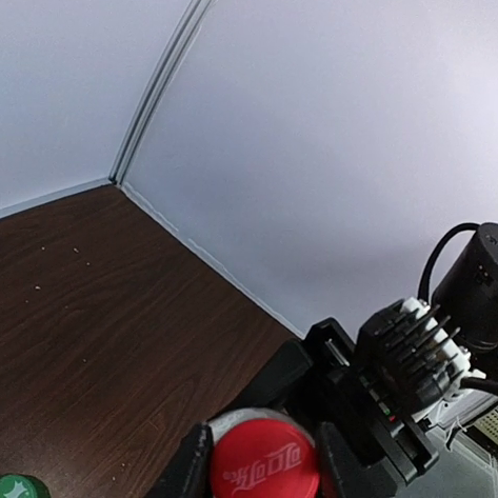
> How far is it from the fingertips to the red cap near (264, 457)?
~1.4 cm.
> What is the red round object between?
The black gripper's fingers
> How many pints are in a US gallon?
There are 8 pints in a US gallon.
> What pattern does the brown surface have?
Dark wood grain
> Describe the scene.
A black robotic gripper holds a round red object with white lettering above a dark brown wood-grain surface. Pale panels rise behind the surface, and part of a green round object shows in the bottom left corner. Another black device with a cable is visible at the right edge.
